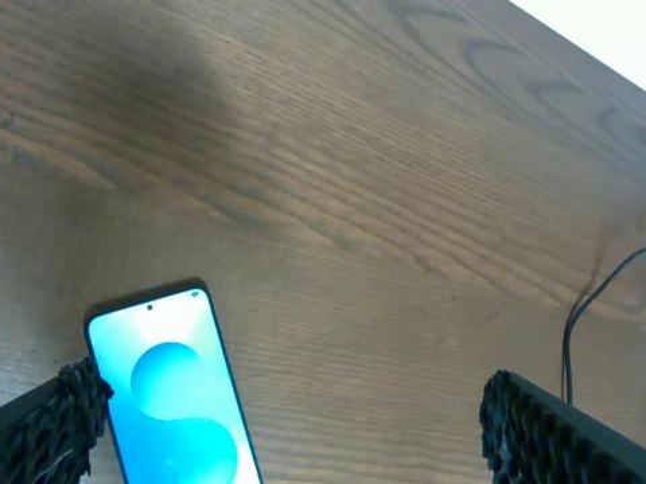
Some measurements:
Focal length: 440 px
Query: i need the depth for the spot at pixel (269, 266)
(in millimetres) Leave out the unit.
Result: 310
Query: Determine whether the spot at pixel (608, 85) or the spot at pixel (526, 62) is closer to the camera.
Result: spot at pixel (526, 62)
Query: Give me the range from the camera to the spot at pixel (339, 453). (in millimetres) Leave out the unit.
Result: 311
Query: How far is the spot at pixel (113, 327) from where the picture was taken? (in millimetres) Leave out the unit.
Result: 243
